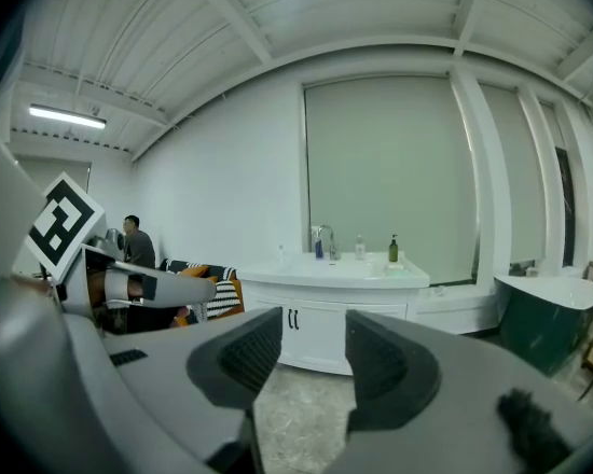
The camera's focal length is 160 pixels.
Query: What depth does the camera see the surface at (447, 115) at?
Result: 0.89 metres
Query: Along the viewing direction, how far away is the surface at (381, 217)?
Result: 1.24 metres
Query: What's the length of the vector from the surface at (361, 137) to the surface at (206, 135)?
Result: 1.87 metres
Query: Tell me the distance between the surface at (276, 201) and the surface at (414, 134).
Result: 1.38 metres
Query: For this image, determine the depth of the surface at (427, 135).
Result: 1.01 metres
